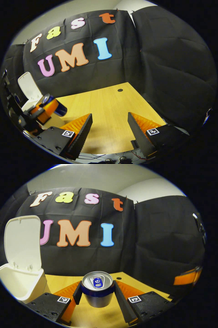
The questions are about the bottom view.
### Let me know the depth of point (143, 280).
Its depth is about 788mm.

### What's the straight distance from the pop can @ (97, 288) over to point (64, 220)?
Roughly 738mm in a straight line.

### Tell me the distance from the viewpoint to the pop can @ (97, 288).
97mm from the camera.

### please estimate depth for point (97, 264)
Its depth is about 738mm.

### What depth would a depth sensor at the camera report for point (113, 299)?
I'd say 322mm.

### What distance is point (64, 220) from the camera at?
It's about 570mm away.

### camera to point (121, 246) distance pls
Somewhere near 798mm.

### From this vantage point, how far off is point (107, 269)?
789mm, roughly.

